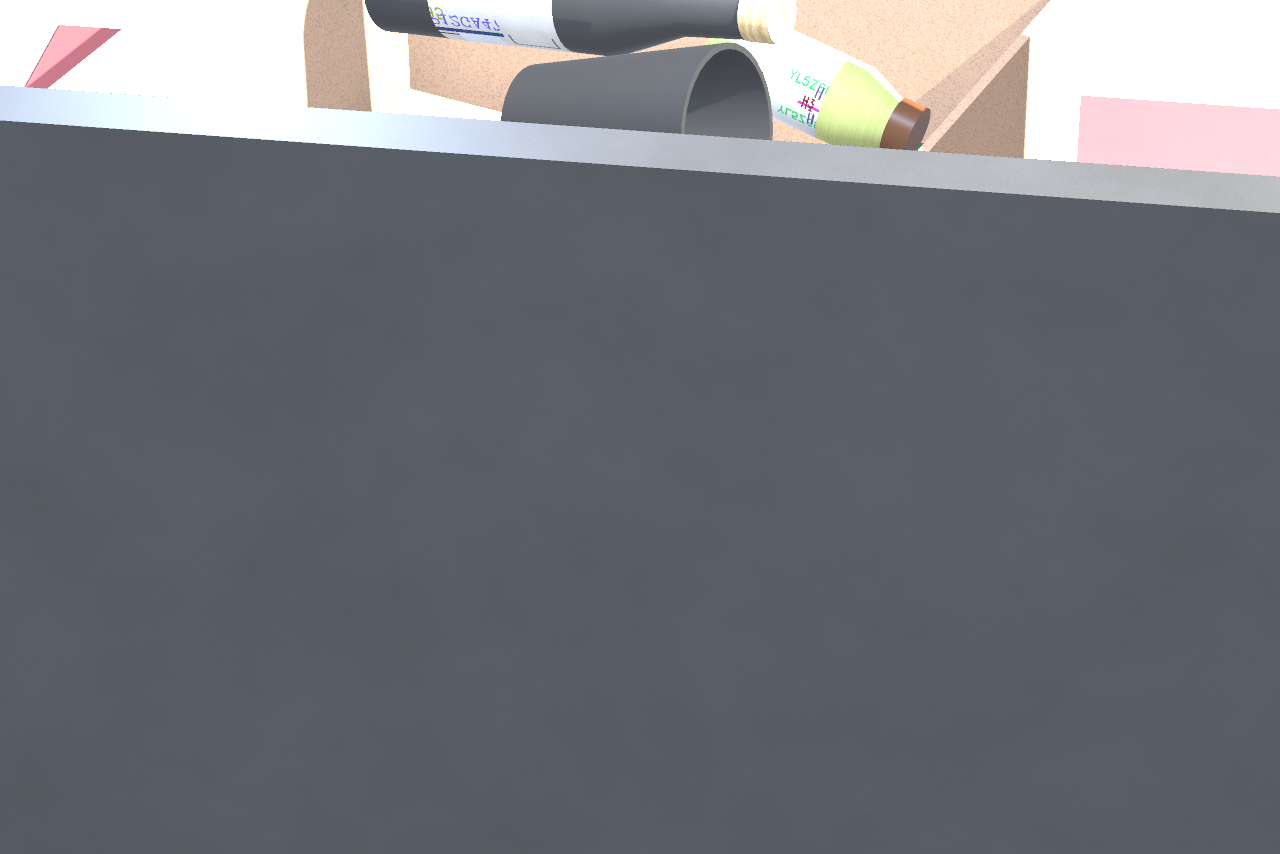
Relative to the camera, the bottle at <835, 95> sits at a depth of 2.03 m.
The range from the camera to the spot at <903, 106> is 2.04 m.
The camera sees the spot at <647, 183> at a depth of 1.18 m.
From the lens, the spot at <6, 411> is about 1.26 m away.
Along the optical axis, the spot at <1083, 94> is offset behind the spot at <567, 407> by 1.10 m.
